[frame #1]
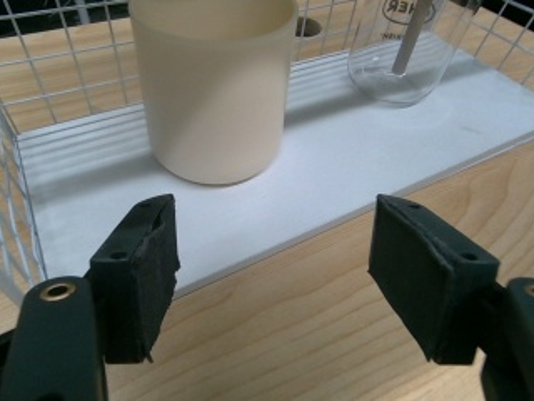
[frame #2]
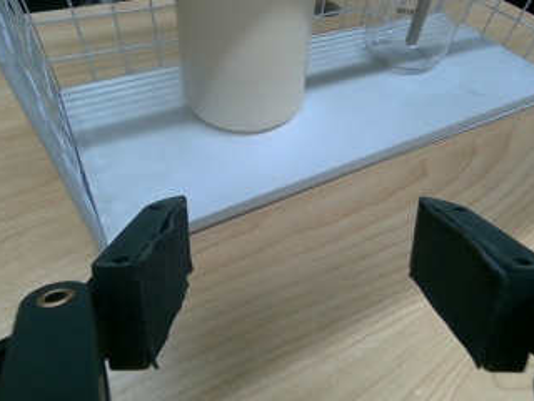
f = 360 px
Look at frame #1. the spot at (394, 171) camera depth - 24.4 centimetres
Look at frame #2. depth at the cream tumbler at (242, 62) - 20.3 centimetres
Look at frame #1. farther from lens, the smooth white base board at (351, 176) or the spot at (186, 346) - the smooth white base board at (351, 176)
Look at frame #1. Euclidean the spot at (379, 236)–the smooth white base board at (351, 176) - 14.3 centimetres
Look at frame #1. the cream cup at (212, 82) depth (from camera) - 16.4 centimetres
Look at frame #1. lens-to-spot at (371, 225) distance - 23.4 centimetres
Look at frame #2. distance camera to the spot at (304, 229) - 21.7 centimetres
